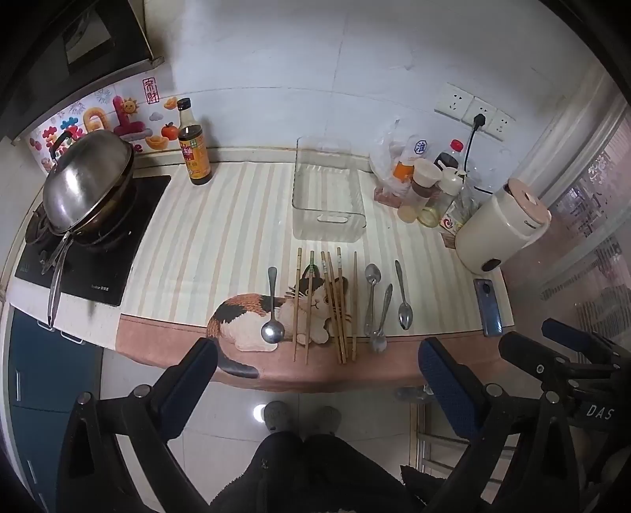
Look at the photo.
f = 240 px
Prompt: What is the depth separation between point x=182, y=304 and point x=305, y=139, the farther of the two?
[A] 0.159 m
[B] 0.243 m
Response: [A]

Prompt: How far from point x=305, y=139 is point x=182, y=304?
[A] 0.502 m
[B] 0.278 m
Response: [A]

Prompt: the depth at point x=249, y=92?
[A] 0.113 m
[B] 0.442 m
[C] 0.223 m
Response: [B]

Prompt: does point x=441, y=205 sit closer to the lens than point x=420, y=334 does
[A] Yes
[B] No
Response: [B]

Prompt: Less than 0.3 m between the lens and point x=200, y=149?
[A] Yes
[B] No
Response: [B]

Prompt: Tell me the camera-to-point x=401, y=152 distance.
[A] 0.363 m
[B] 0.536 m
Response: [B]

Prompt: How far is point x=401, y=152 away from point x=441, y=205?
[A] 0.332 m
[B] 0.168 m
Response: [B]

